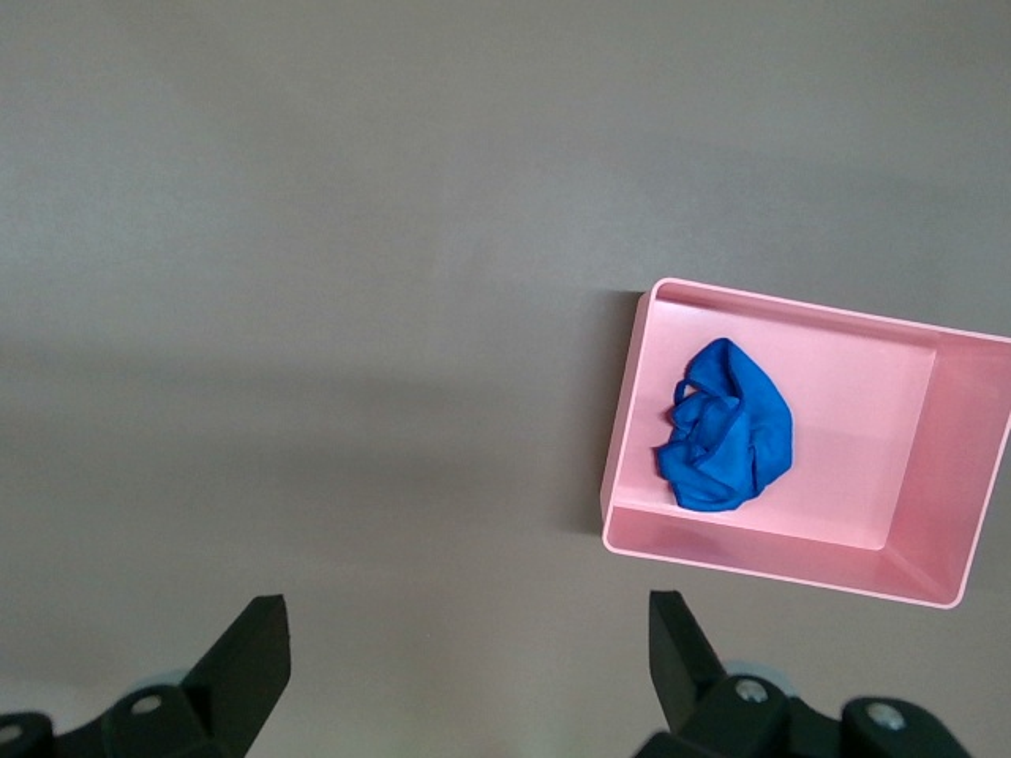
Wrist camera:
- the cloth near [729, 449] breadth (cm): 13.8
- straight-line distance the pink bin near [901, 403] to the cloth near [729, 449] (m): 0.199
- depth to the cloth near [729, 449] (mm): 573
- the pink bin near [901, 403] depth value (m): 0.614
